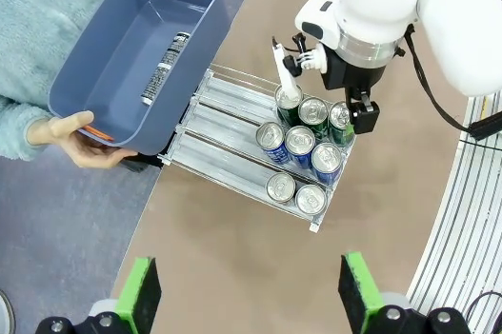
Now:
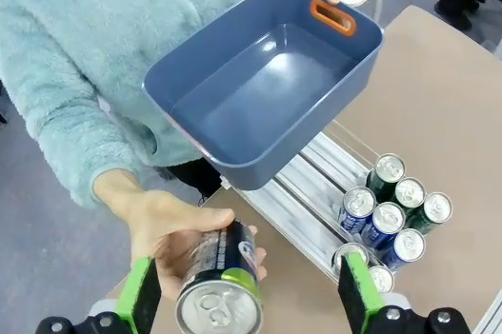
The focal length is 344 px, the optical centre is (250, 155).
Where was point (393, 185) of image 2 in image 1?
[296, 109]
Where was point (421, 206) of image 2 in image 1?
[327, 119]
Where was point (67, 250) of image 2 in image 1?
[81, 273]
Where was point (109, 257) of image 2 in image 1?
[118, 262]
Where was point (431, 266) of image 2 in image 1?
[371, 167]
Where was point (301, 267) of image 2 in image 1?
[253, 208]
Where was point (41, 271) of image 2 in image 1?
[67, 301]
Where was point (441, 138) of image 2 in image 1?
hidden
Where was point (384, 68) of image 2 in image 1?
[271, 2]
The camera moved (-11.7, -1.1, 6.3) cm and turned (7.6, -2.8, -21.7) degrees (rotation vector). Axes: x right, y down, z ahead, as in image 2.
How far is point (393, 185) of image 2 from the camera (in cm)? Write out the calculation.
Same point in image 1: (296, 109)
Lens distortion: too large to triangulate
Depth ≈ 52.9 cm
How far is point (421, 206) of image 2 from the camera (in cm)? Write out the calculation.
Same point in image 1: (327, 119)
Lens distortion: too large to triangulate
Depth ≈ 50.5 cm
